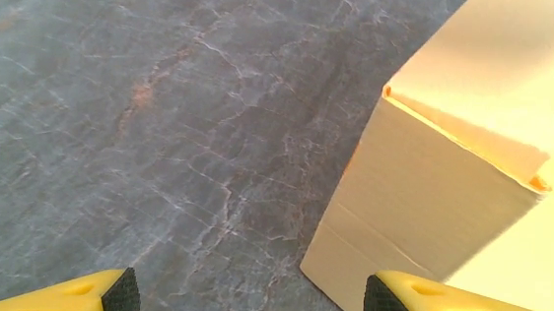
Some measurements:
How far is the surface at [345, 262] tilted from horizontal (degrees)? Roughly 90°
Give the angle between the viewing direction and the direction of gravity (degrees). Roughly 39°
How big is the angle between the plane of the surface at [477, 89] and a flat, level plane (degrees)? Roughly 13°
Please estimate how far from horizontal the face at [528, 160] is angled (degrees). Roughly 59°
